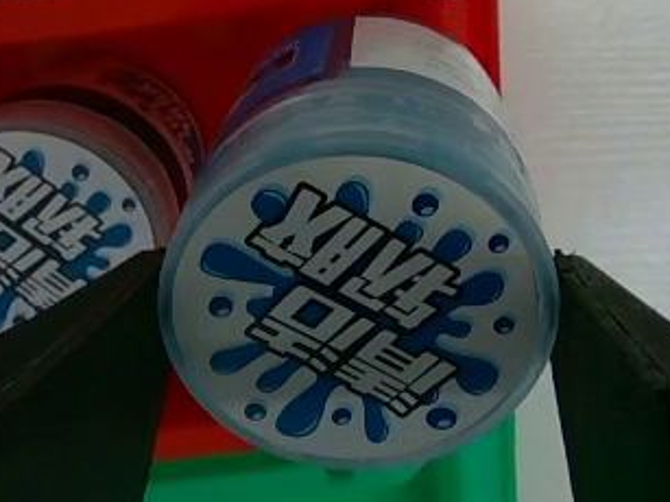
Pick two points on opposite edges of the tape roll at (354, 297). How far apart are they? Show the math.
Real span: about 6.6 cm
Edges: (273, 99), (434, 457)
Span in pixels = sqrt((434 - 273)^2 + (457 - 99)^2) = 393 px
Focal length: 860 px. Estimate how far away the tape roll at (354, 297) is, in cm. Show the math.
Depth = focal length * real span / span in pixels = 860 * 6.6 / 393 = 14.4 cm
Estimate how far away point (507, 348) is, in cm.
13.7
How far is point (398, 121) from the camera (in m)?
0.128
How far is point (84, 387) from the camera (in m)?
0.104
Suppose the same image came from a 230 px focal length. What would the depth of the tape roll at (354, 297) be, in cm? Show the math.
Depth = focal length * real span / span in pixels = 230 * 6.6 / 393 = 3.9 cm
